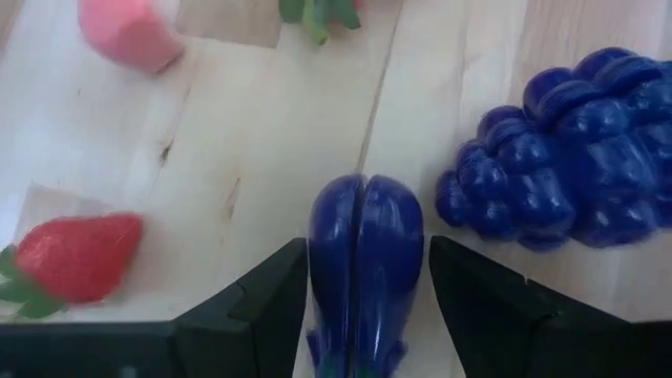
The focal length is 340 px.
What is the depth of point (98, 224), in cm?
11.7
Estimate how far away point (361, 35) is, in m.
0.13
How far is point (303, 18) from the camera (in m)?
0.12
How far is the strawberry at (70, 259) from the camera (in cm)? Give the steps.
Real span ≈ 2.9 cm
Opposite edges: (59, 219), (83, 302)
Span in the image = sqrt((83 - 59)^2 + (302 - 219)^2) = 86 px
Depth = focal length * real span / span in the image = 340 * 2.9 / 86 = 11.5 cm
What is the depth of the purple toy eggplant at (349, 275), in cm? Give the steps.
Real span ≈ 3.0 cm
Opposite edges: (310, 275), (418, 276)
Span in the image = sqrt((418 - 310)^2 + (276 - 275)^2) = 108 px
Depth = focal length * real span / span in the image = 340 * 3.0 / 108 = 9.4 cm
